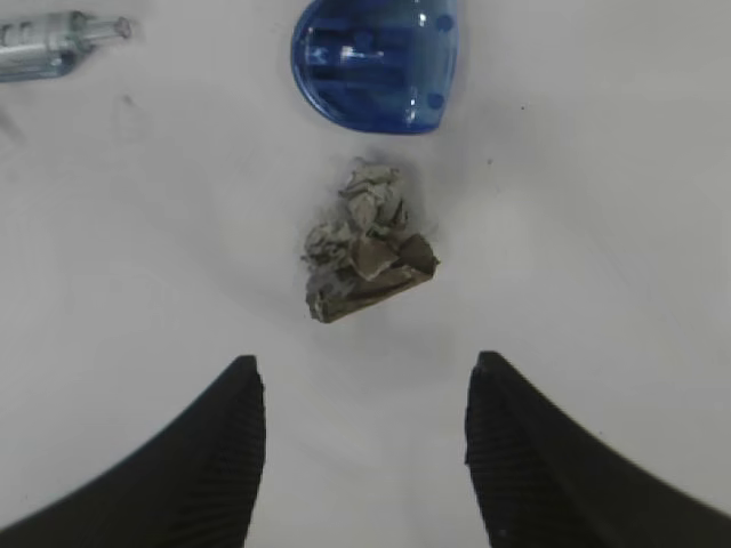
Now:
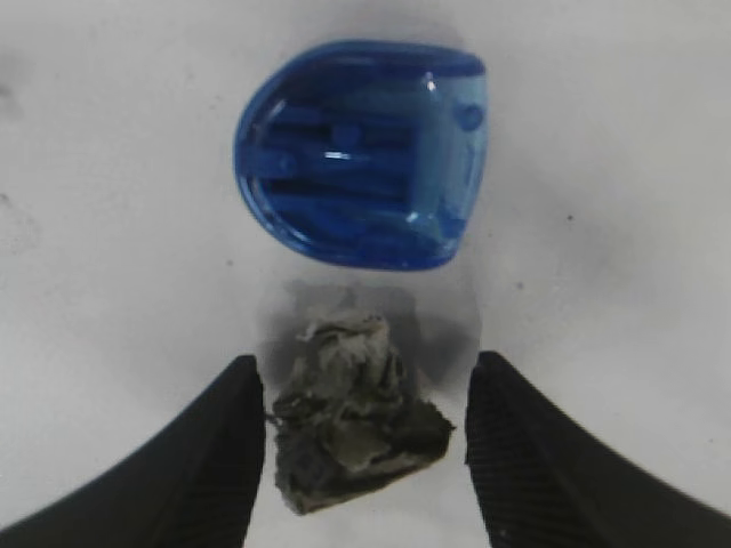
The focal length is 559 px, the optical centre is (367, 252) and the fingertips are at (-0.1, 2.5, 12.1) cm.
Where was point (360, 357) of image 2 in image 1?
[381, 199]
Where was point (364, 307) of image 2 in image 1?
[384, 164]
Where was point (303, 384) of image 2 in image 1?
[332, 229]
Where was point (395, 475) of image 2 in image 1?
[397, 287]
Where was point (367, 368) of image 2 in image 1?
[384, 208]
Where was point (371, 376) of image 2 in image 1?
[387, 213]
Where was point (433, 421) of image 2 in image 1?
[427, 247]
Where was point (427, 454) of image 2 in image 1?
[421, 272]
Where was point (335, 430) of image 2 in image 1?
[360, 245]
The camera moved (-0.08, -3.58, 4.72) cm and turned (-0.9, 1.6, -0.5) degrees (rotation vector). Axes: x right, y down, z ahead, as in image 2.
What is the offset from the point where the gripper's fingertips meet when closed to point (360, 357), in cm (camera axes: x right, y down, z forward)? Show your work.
Same point in image 1: (381, 199)
Lens distortion: small
Corrected for the turn = (381, 199) rotated by (0.9, -1.6, 0.5) degrees = (366, 190)
Disparity in y = 190 - 357 = -167 px
Pixels from centre = 190 - 252 = -62 px
Depth = (focal length * move down - pixels from centre * move ahead) / disparity = (559 * (-3.58) - (-62) * 4.72) / (-167) = (-2001.22 - (-292.64)) / (-167) = -1708.58 / (-167) = 10.2 cm
Right of the camera = (x - centre x) * depth / focal length = (360 - 367) * 10.2 / 559 = -0.1 cm
Down from the camera = (y - centre y) * depth / focal length = (357 - 252) * 10.2 / 559 = 1.9 cm
Offset = (right, down, depth) - fingertips = (-0.1, 1.9, 10.2) - (-0.1, 2.5, 12.1) = (0.0, -0.6, -1.9) cm
Would closing now pinch that exact spot? maybe
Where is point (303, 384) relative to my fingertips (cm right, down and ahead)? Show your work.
Same point in image 1: (332, 229)
Lens distortion: small
Corrected for the turn = (332, 229) rotated by (0.9, -1.6, 0.5) degrees = (317, 220)
Disparity in y = 220 - 384 = -164 px
Pixels from centre = 220 - 252 = -32 px
Depth = (focal length * move down - pixels from centre * move ahead) / disparity = (559 * (-3.58) - (-32) * 4.72) / (-164) = (-2001.22 - (-151.04)) / (-164) = -1850.18 / (-164) = 11.3 cm
Right of the camera = (x - centre x) * depth / focal length = (303 - 367) * 11.3 / 559 = -1.3 cm
Down from the camera = (y - centre y) * depth / focal length = (384 - 252) * 11.3 / 559 = 2.7 cm
Offset = (right, down, depth) - fingertips = (-1.3, 2.7, 11.3) - (-0.1, 2.5, 12.1) = (-1.2, 0.2, -0.8) cm
Would closing now pinch that exact spot? yes
